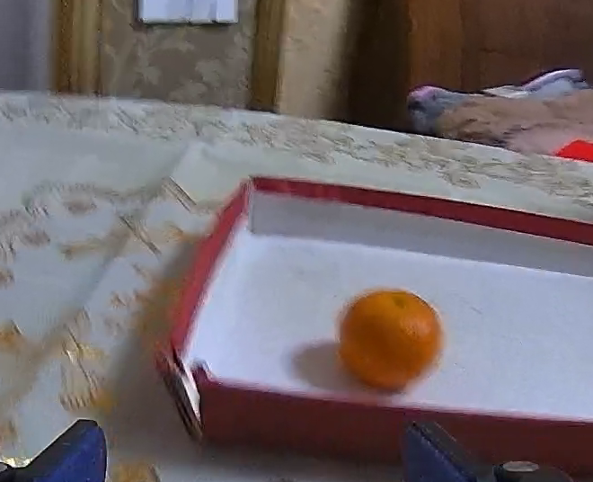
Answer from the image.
[request] I'd like the distance from the camera to the spot at (106,406).
[1] 24.4 cm
[2] 49.8 cm
[reply] 1
[request] Could you work out the distance between the spot at (106,406) and the spot at (470,119)?
[1] 23.5 cm
[2] 49.8 cm
[3] 105.7 cm
[4] 224.2 cm
[reply] 3
[request] Estimate depth: the spot at (382,431).
[1] 22.2 cm
[2] 14.7 cm
[3] 9.7 cm
[reply] 1
